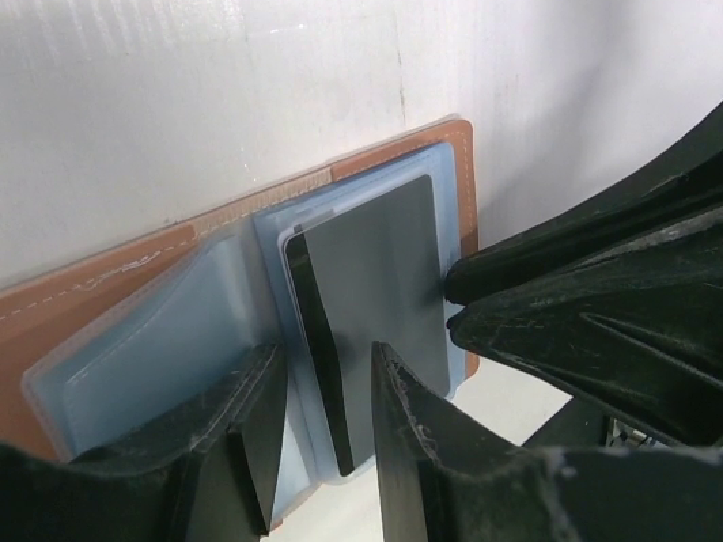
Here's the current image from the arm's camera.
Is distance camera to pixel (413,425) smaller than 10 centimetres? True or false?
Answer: true
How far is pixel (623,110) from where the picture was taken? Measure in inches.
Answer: Somewhere near 10.0 inches.
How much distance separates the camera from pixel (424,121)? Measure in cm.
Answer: 16.8 centimetres.
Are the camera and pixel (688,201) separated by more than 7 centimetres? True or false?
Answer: true
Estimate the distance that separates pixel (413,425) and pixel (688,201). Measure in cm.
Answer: About 11.8 centimetres, straight-line.
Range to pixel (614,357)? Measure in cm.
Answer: It's roughly 15.5 centimetres from the lens.
